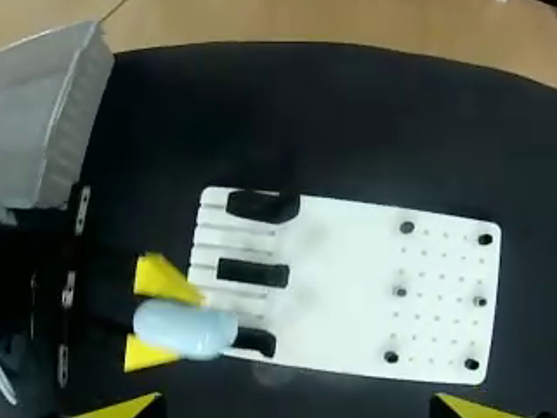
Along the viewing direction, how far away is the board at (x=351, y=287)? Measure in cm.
32 cm.
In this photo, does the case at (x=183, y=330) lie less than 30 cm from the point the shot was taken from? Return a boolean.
True
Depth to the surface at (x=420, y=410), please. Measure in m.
0.28 m.
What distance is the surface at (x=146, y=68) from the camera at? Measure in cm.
42 cm.
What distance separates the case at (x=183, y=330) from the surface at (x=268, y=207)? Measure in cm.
17 cm.
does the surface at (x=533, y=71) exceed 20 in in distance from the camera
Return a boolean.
True
